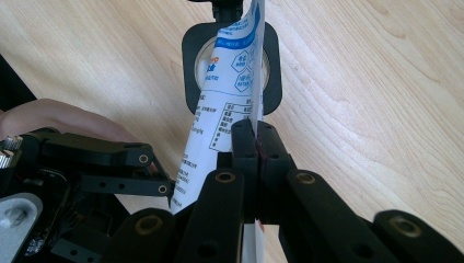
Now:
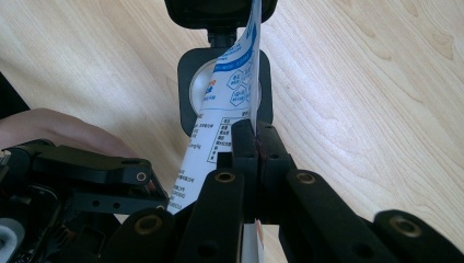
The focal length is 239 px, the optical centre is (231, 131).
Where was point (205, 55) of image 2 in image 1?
[209, 30]
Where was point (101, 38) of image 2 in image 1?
[103, 23]
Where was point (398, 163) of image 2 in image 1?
[414, 146]
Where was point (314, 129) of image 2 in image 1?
[324, 112]
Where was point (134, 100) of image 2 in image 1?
[138, 85]
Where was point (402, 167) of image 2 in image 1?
[417, 150]
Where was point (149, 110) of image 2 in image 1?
[154, 94]
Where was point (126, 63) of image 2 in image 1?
[129, 47]
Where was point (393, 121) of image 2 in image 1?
[408, 102]
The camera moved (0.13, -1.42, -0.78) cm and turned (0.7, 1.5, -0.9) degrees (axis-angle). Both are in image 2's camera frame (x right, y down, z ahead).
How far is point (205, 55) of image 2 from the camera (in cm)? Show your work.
In image 1: (209, 30)
Lens distortion: small
With the camera's turn undone = (209, 30) rotated by (-0.7, -1.5, 0.9) degrees = (204, 33)
Disparity in y = 33 − 55 = -22 px
Pixels from centre = 33 − 131 = -98 px
Depth = (focal length × move down − pixels from centre × move ahead) ÷ disparity = (239 × (-1.42) − (-98) × (-0.78)) ÷ (-22) = (-339.38 − 76.44) ÷ (-22) = -415.82 ÷ (-22) = 18.9 cm
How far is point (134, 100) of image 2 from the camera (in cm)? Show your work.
In image 1: (138, 85)
Lens distortion: small
With the camera's turn undone = (138, 85) rotated by (-0.7, -1.5, 0.9) degrees = (132, 86)
Disparity in y = 86 − 100 = -14 px
Pixels from centre = 86 − 131 = -45 px
Depth = (focal length × move down − pixels from centre × move ahead) ÷ disparity = (239 × (-1.42) − (-45) × (-0.78)) ÷ (-14) = (-339.38 − 35.1) ÷ (-14) = -374.48 ÷ (-14) = 26.7 cm
